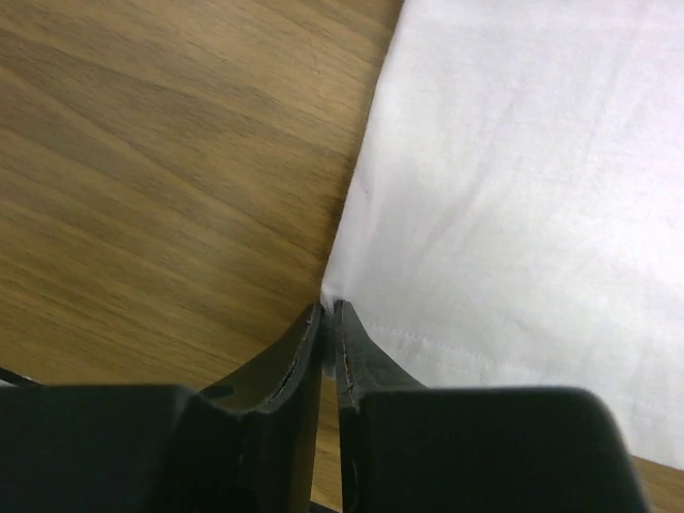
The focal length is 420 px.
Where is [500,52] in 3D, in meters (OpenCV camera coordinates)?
(0.050, -0.066, 0.134)

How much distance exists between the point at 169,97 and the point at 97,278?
0.069 m

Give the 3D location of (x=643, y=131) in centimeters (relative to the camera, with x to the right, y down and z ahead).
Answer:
(10.1, -4.3, 14.0)

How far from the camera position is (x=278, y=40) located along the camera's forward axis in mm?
133

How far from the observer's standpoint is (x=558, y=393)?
0.033 metres

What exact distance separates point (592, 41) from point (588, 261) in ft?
0.240

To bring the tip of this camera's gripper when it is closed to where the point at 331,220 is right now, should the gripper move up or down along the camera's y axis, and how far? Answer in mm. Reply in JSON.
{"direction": "up", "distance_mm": 33}

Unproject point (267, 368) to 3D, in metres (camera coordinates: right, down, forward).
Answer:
(-0.017, 0.024, 0.093)

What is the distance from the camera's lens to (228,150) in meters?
0.141

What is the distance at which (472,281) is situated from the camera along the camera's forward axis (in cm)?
15.1

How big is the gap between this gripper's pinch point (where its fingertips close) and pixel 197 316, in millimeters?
50

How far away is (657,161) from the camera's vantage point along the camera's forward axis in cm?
14.3

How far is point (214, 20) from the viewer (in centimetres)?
13.0

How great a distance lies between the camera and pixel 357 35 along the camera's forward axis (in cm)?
13.2

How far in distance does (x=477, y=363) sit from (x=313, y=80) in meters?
0.117

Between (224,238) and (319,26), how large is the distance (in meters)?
0.076

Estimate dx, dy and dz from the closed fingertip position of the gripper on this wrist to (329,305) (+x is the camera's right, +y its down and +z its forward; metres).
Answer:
(0.000, -0.003, 0.005)

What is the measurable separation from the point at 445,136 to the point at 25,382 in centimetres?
18.1

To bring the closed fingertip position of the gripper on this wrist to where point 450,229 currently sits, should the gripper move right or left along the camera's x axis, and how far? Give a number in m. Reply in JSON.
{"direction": "right", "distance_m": 0.042}

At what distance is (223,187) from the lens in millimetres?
145

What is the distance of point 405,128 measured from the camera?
5.45 inches
